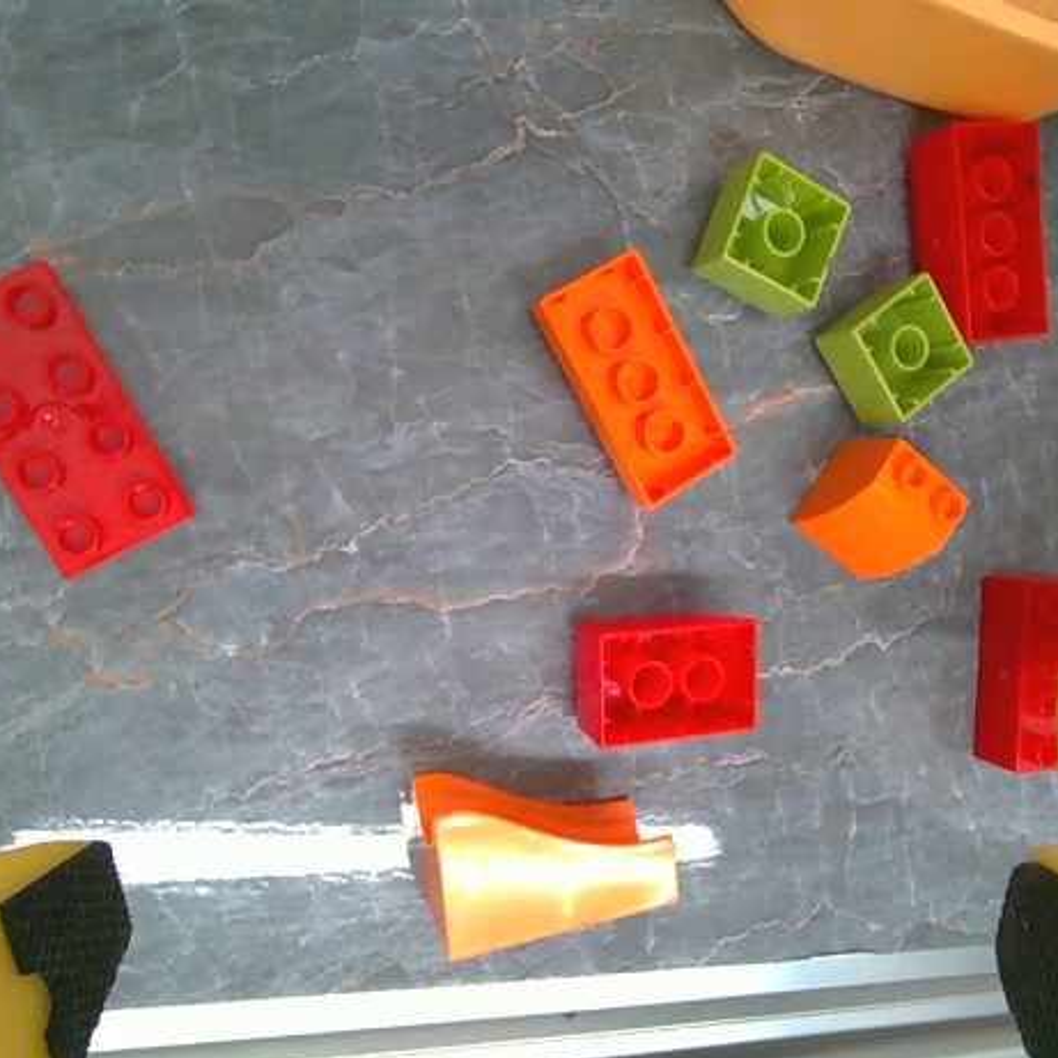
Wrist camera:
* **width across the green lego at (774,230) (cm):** 3
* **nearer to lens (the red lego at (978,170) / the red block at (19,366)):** red block
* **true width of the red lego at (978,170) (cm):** 4
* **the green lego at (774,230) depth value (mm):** 253
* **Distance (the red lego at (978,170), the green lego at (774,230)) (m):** 0.07
